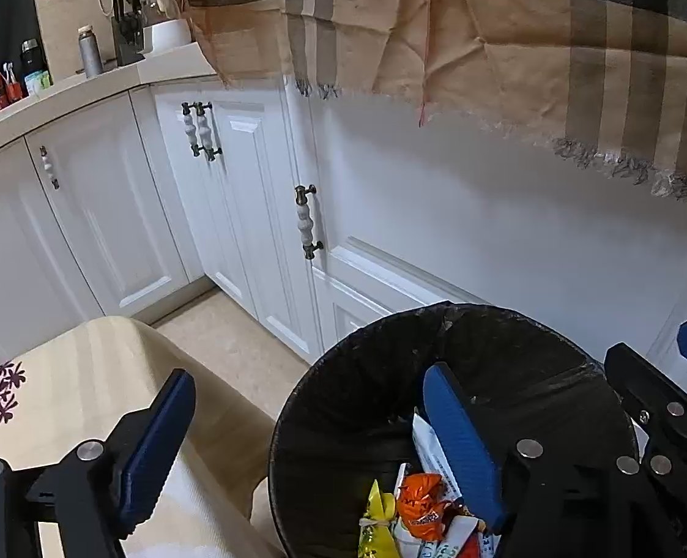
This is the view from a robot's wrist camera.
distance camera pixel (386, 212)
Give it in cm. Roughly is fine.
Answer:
43 cm
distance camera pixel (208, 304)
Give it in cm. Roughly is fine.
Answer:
116 cm
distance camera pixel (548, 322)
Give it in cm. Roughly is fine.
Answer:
33 cm
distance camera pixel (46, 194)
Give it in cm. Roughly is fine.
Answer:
69 cm
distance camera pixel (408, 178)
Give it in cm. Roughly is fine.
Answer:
38 cm
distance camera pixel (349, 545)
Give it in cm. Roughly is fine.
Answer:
23 cm
